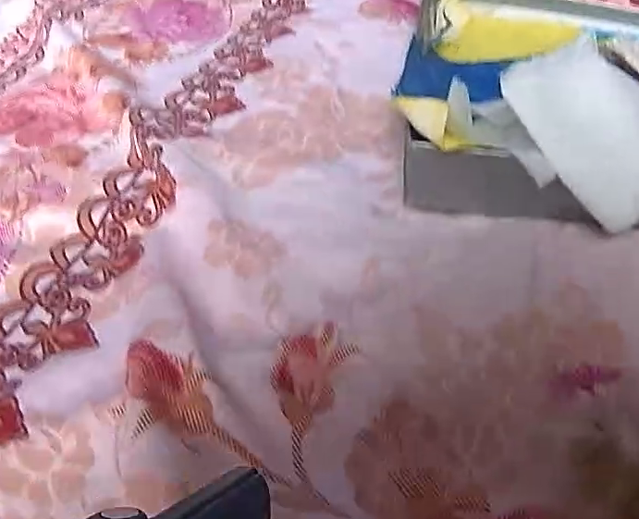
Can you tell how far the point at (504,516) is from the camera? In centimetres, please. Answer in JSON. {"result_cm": 19.3}
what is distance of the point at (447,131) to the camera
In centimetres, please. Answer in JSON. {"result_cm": 29.7}
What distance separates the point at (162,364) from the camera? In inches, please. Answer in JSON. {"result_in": 8.9}
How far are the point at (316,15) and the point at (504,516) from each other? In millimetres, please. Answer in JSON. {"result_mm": 402}
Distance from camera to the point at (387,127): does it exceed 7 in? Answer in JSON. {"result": true}
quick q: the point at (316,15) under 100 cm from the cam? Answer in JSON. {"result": true}
